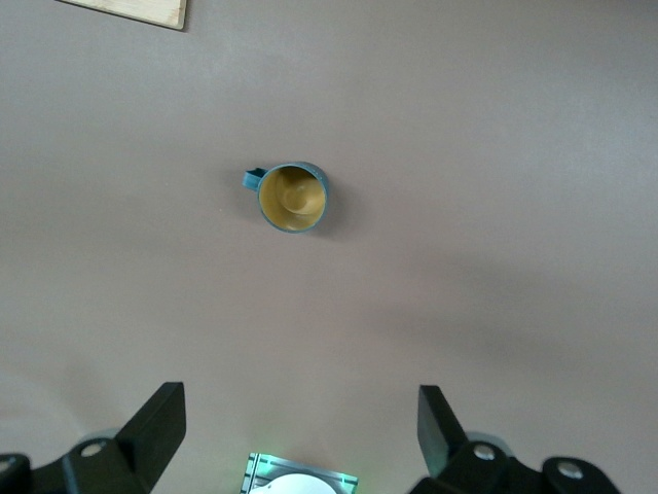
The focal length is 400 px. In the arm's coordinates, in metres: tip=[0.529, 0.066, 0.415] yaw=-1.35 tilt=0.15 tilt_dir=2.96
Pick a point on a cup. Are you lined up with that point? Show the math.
Cup: at (291, 189)
Where the gripper would land: (337, 217)
Gap right in the image ≈ -0.065 m
Gap up in the image ≈ 0.039 m
Image right, in the arm's axes = (cos(yaw), sin(yaw)) = (cos(-1.35), sin(-1.35)) = (0.219, -0.976)
Image up, in the arm's axes = (-sin(yaw), cos(yaw)) = (0.976, 0.219)
Move = gap right × image right + gap up × image up = -0.065 × (0.219, -0.976) + 0.039 × (0.976, 0.219) = (0.024, 0.072) m
Target = tip + move = (0.529, 0.066) + (0.024, 0.072) = (0.553, 0.138) m
Distance to move = √(0.024² + 0.072²) = 0.076 m
Lined up (within 0.02 m)? 0.076 ≥ 0.02, so no
